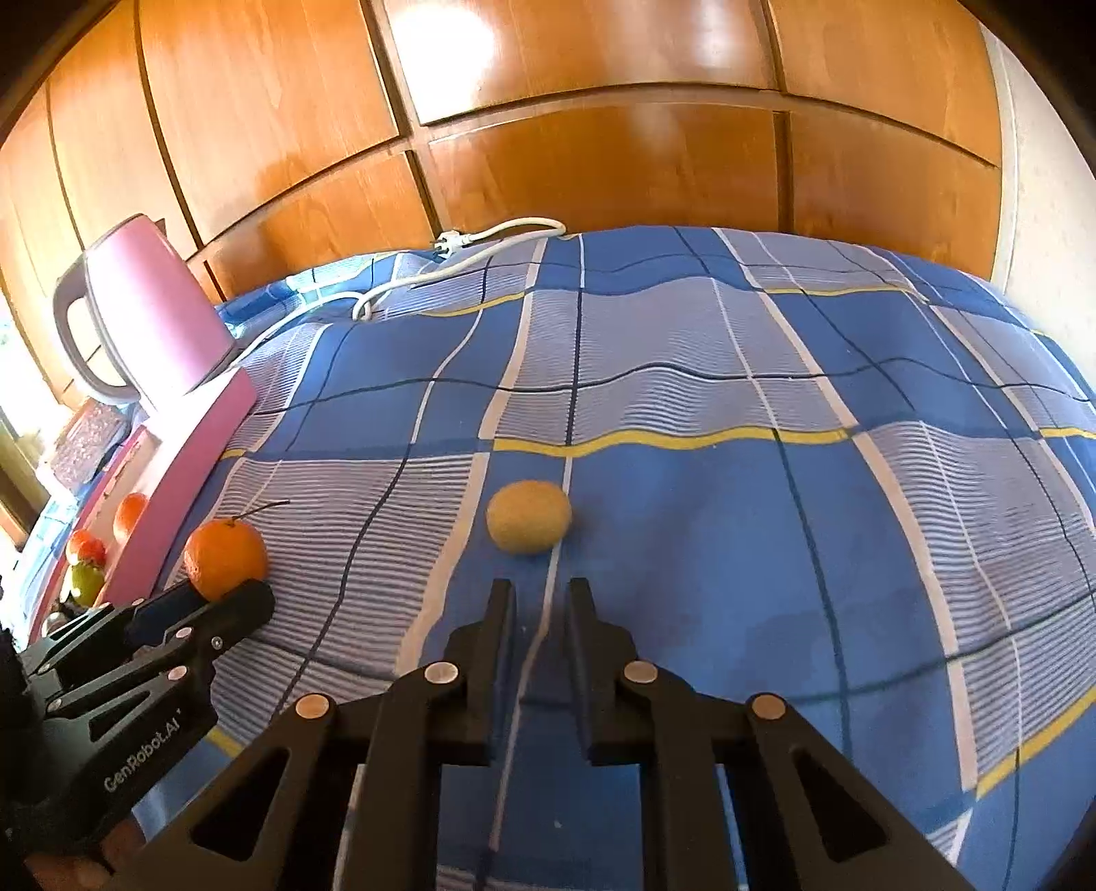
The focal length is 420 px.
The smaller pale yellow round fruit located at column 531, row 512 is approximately 28 mm in width.
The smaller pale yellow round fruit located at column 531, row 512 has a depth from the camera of 136 mm.
